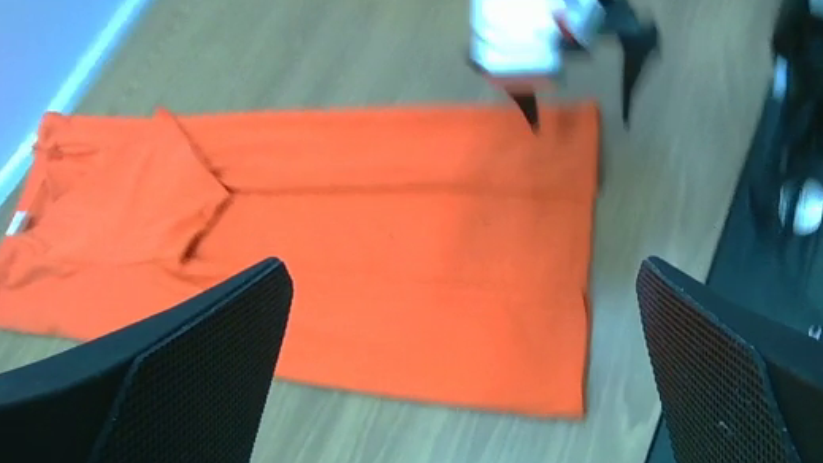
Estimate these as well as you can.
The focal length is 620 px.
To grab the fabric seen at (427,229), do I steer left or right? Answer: left
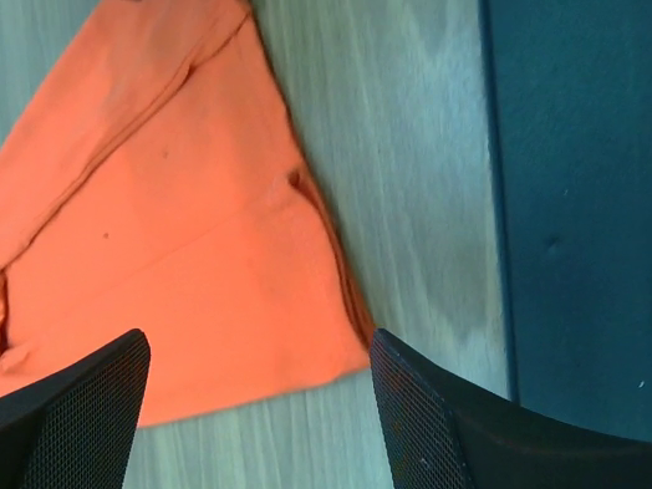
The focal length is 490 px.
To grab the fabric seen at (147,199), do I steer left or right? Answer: left
